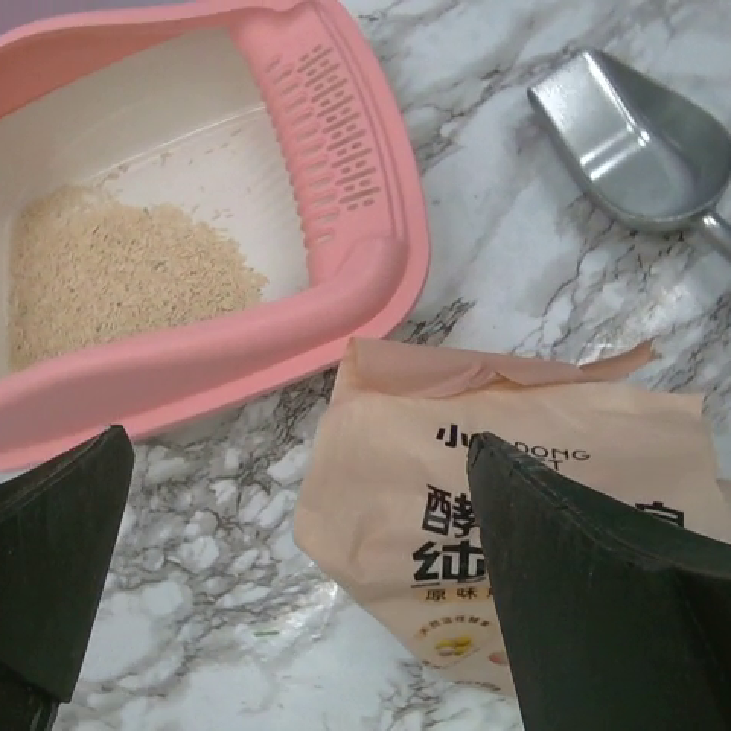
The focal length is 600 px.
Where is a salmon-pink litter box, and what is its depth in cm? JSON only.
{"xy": [79, 98], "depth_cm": 45.5}
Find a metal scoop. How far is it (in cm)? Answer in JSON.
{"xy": [655, 160], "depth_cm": 39.5}
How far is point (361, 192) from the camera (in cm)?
35.0
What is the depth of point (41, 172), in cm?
50.8
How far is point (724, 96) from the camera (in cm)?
39.5
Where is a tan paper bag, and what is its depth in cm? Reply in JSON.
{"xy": [384, 513], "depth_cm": 23.4}
